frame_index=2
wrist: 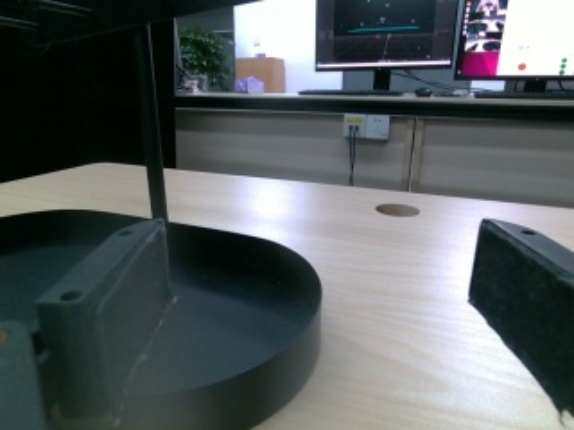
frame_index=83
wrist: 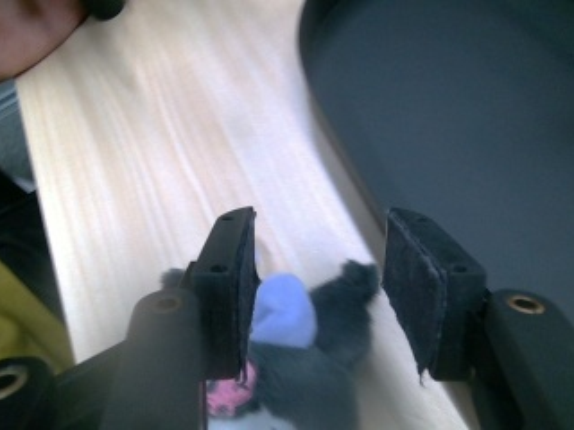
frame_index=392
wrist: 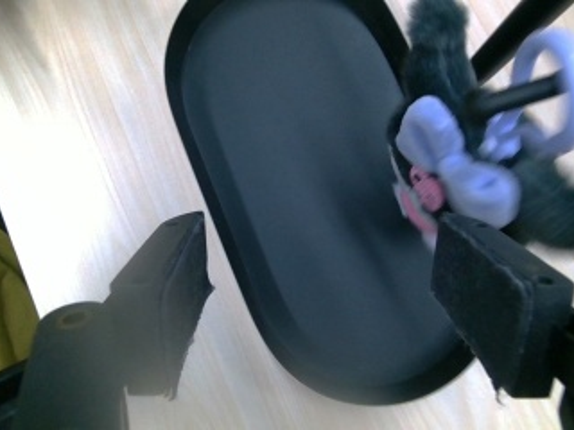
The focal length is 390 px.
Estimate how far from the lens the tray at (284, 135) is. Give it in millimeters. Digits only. 269
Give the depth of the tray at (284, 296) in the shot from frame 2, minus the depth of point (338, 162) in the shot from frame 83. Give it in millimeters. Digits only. 64
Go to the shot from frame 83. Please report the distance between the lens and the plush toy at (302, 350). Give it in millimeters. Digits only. 161
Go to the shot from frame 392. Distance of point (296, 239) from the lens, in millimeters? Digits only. 265
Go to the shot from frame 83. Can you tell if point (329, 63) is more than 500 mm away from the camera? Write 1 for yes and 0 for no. 0
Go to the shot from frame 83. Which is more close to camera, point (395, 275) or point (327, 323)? point (395, 275)
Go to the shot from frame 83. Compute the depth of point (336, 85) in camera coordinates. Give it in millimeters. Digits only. 204
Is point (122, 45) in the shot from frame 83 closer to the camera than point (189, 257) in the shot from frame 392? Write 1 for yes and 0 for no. 0
